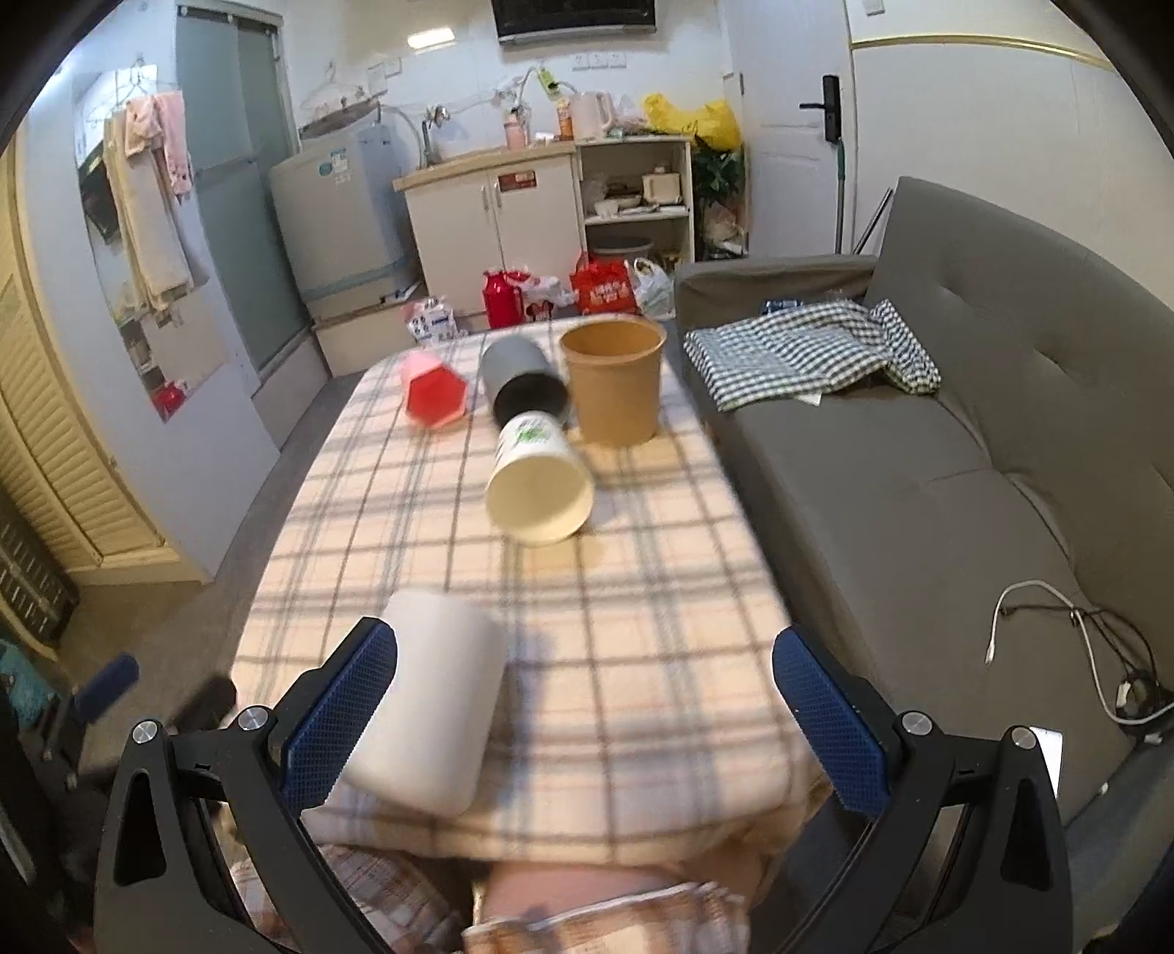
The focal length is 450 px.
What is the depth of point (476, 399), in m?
0.48
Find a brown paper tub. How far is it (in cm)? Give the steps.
Pixel: (617, 415)
Edge pixels: (569, 377), (658, 385)
Apparent size = sqrt((658 - 569)**2 + (385 - 377)**2) = 89 px
Actual size ~ 7.2 cm
Distance from the camera = focal length * actual size / apparent size = 450 * 7.2 / 89 = 36.4 cm
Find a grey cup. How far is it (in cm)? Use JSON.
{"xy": [519, 379], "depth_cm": 38.9}
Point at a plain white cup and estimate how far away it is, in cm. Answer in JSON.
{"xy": [417, 756], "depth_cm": 15.6}
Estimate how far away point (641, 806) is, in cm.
18.1
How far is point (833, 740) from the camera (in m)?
0.07
